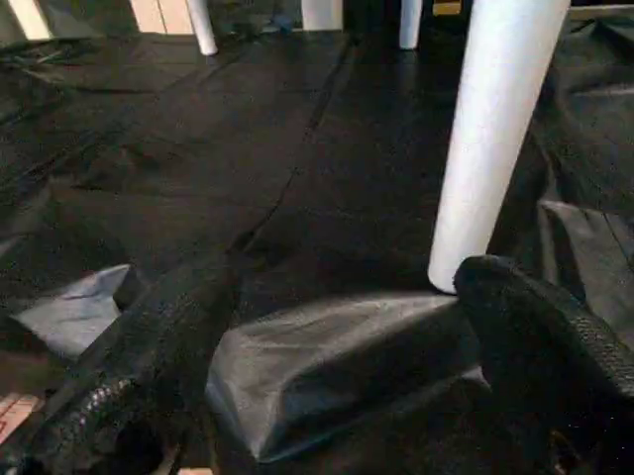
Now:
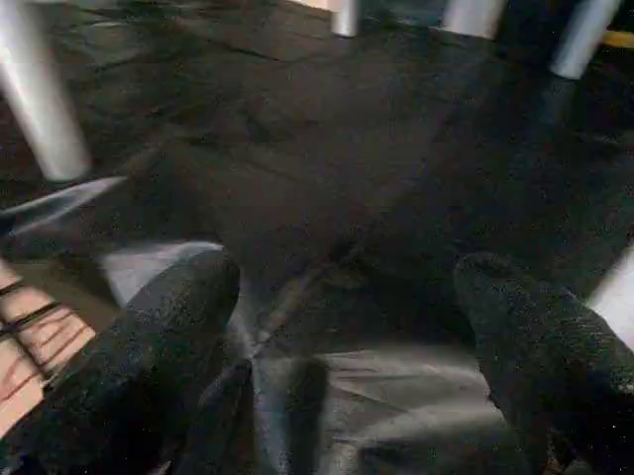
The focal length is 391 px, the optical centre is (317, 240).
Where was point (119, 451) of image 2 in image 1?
on the gripper
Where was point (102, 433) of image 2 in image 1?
on the gripper
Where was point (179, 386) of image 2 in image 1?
on the gripper
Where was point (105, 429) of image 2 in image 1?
on the gripper
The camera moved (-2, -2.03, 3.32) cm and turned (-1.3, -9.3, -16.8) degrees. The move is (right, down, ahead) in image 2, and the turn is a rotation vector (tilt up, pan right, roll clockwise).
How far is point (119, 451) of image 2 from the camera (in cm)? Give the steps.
Match in image 1: it moves with the camera, so can't triangulate
Depth by eye ≈ 6.1 cm
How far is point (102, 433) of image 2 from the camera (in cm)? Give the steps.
Match in image 1: it moves with the camera, so can't triangulate
Depth by eye ≈ 5.8 cm
